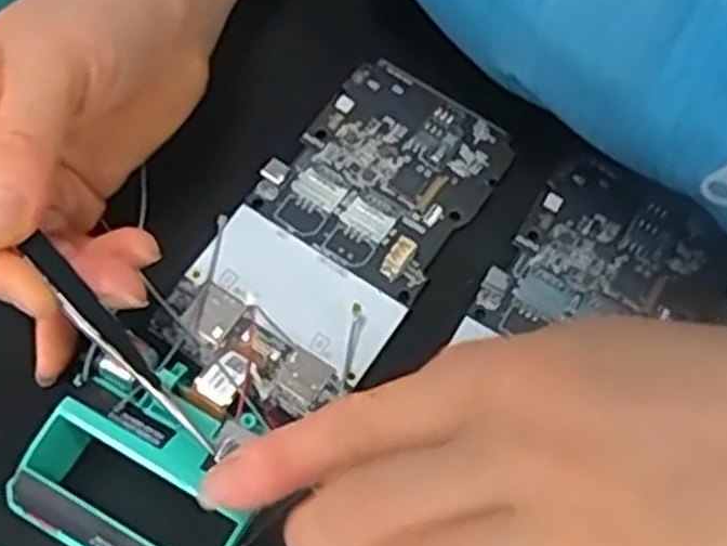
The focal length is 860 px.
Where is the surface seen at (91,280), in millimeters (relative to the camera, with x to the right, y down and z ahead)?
(-76, 2, 236)

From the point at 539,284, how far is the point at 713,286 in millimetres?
61

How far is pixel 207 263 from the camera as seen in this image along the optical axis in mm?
288

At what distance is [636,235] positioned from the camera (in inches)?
12.03

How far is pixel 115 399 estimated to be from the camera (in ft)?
0.792

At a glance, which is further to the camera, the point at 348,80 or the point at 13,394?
the point at 348,80

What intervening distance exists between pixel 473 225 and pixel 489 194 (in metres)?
0.014

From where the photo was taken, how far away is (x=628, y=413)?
192 mm

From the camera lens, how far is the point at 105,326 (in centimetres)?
22.9

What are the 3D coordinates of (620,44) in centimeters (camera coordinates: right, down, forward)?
(6.8, -6.0, 23.9)

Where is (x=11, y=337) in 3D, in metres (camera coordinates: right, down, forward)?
(-0.115, 0.021, 0.276)

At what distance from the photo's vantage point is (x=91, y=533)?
0.227m

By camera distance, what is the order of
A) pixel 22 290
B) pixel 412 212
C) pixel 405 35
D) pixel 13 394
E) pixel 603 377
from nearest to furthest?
pixel 603 377 → pixel 22 290 → pixel 13 394 → pixel 412 212 → pixel 405 35

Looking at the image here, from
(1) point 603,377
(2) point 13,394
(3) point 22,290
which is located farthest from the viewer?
(2) point 13,394

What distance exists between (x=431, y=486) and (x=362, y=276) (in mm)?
118

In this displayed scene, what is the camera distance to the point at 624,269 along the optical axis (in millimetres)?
300

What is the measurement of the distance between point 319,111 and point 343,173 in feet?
0.087

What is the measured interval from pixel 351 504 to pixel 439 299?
0.396 ft

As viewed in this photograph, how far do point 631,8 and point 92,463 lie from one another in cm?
20.2

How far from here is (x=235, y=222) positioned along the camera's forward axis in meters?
0.295

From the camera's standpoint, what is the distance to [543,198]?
30.9 centimetres

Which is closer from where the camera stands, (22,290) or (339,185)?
(22,290)

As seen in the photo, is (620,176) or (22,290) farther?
(620,176)
